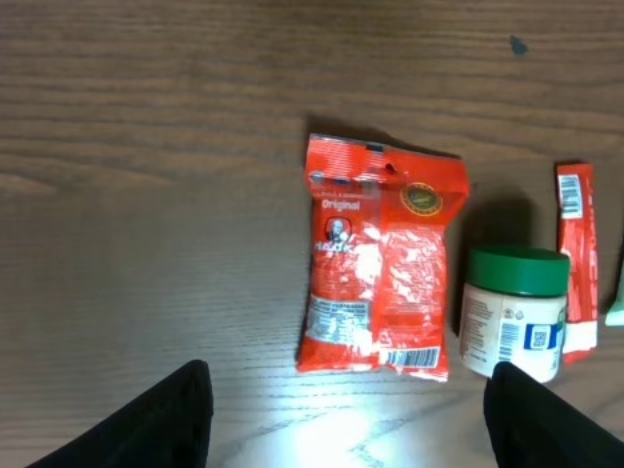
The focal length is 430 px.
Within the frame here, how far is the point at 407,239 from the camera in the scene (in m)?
0.280

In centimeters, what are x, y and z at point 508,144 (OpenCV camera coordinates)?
(14.7, -6.7, 31.2)

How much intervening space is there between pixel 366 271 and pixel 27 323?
23.3 centimetres

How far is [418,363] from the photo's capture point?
0.300 metres

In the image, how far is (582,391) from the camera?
34.3 centimetres

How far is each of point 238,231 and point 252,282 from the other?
0.038 m

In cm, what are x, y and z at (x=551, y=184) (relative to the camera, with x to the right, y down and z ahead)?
(18.3, -3.8, 31.7)

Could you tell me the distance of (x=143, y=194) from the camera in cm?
30.2

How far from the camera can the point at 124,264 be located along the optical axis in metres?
0.307

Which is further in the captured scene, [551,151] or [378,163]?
[551,151]

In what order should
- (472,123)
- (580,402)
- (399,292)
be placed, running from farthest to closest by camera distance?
(580,402), (472,123), (399,292)

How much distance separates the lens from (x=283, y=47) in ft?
0.965

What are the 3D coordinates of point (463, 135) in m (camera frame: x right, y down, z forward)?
(0.111, -0.072, 0.309)

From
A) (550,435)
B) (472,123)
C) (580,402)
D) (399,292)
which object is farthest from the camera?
(580,402)

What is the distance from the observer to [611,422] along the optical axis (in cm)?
34.8

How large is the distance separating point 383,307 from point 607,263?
0.195m

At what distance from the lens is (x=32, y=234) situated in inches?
11.85

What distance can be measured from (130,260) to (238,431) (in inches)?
5.84

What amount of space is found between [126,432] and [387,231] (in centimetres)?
22.8

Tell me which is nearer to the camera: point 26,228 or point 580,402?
point 26,228

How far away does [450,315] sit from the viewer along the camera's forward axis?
32.5 centimetres

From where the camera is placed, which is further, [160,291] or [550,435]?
[160,291]

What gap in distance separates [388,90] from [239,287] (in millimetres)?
175
